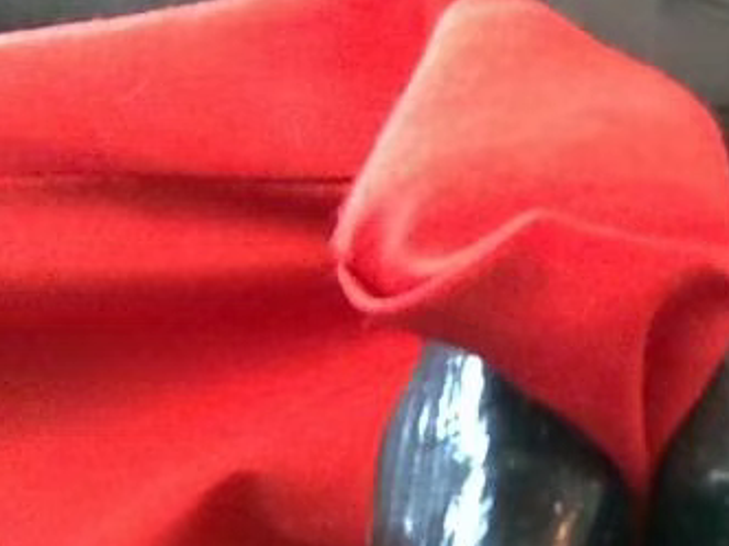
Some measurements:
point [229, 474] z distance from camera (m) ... 0.094
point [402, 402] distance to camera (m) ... 0.065
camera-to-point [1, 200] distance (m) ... 0.102
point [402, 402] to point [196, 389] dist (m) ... 0.044
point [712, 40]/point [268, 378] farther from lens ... point [712, 40]
